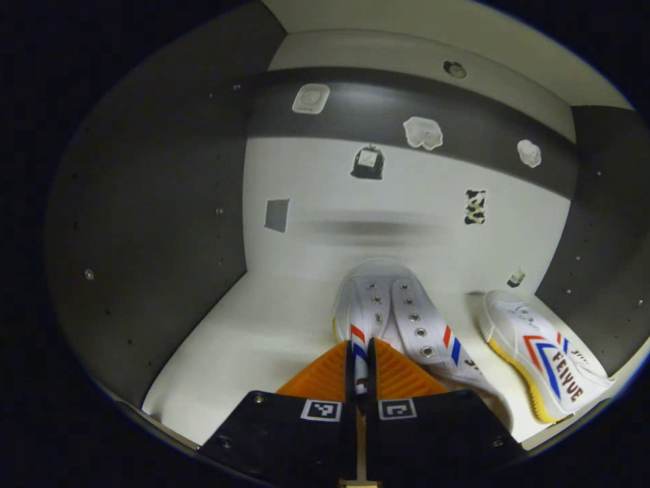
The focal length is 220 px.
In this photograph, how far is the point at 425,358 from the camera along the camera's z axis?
11.4 cm

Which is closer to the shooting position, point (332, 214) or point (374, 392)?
point (374, 392)

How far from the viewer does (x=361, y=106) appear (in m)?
0.172

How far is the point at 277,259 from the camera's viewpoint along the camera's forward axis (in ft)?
0.880

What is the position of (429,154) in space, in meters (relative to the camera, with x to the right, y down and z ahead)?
(0.103, -0.106, 0.185)

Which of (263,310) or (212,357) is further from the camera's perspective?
(263,310)

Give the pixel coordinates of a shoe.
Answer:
(395,318)

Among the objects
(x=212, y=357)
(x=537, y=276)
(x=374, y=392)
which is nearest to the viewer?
(x=374, y=392)

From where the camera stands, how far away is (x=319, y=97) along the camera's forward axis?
172 millimetres

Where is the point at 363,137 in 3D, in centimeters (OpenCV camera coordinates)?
(3.5, -12.0, 18.9)

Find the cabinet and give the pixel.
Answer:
(152,223)

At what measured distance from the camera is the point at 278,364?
14.4 centimetres

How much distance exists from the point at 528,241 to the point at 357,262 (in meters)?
0.250

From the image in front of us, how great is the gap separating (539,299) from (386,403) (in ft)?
1.202

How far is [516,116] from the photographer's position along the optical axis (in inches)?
5.08

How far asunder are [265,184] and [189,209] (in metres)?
0.097

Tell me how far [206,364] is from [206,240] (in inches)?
4.85

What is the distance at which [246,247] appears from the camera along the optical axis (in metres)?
0.264

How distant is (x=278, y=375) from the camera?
0.133 metres
